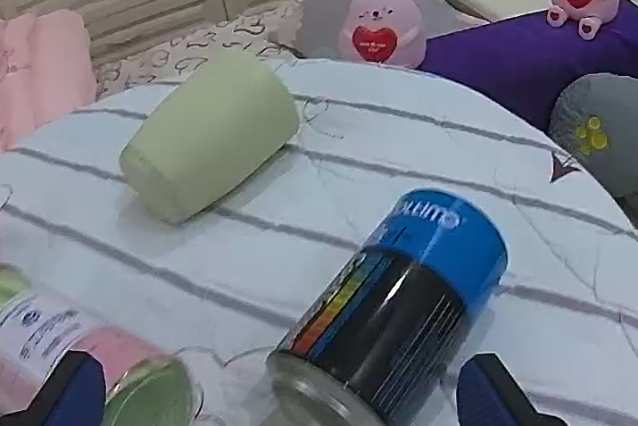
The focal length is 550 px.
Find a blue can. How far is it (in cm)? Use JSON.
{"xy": [355, 370], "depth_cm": 19.4}
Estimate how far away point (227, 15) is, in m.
1.99
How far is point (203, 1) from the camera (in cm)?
191.8
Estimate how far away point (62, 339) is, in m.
0.22
